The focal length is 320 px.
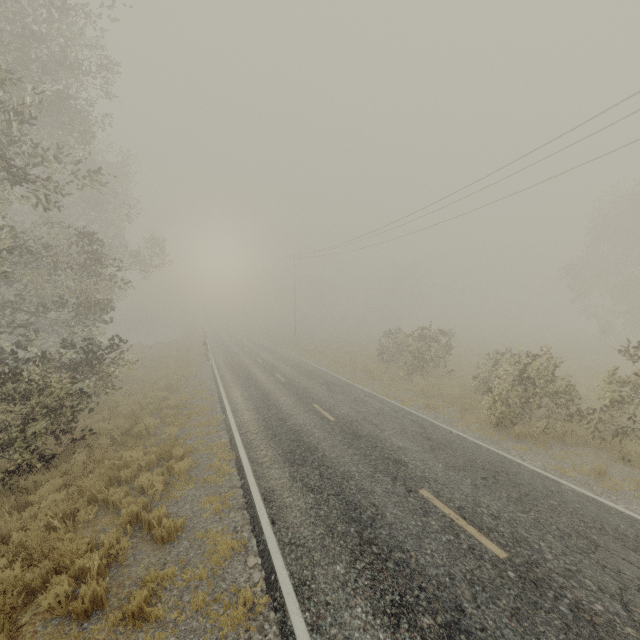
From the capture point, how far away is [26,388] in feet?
29.7

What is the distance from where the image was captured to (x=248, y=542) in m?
6.42

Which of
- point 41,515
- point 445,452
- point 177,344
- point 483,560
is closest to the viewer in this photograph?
point 483,560

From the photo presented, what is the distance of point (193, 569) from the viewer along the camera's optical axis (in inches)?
229

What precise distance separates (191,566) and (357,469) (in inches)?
173

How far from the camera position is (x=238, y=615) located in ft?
15.7

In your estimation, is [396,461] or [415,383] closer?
[396,461]

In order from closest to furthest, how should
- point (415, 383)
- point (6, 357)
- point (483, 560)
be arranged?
point (483, 560)
point (6, 357)
point (415, 383)

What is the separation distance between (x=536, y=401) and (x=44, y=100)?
20862 mm

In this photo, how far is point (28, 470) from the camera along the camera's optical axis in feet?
27.8

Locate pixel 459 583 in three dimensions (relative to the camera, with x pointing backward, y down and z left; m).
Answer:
(-5.07, 4.17, -2.21)

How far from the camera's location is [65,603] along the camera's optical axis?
5.06m

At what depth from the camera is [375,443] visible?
1026cm

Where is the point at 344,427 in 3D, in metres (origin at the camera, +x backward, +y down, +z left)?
(-11.66, 3.92, -0.89)

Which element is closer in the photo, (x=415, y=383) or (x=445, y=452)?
(x=445, y=452)

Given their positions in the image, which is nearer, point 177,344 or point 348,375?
point 348,375

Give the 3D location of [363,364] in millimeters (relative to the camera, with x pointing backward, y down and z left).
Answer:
(-23062, 3207, -3135)

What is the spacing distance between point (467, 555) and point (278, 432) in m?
7.13

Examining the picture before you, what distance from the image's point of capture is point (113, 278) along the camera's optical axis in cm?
1424

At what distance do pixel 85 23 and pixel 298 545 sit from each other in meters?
19.1
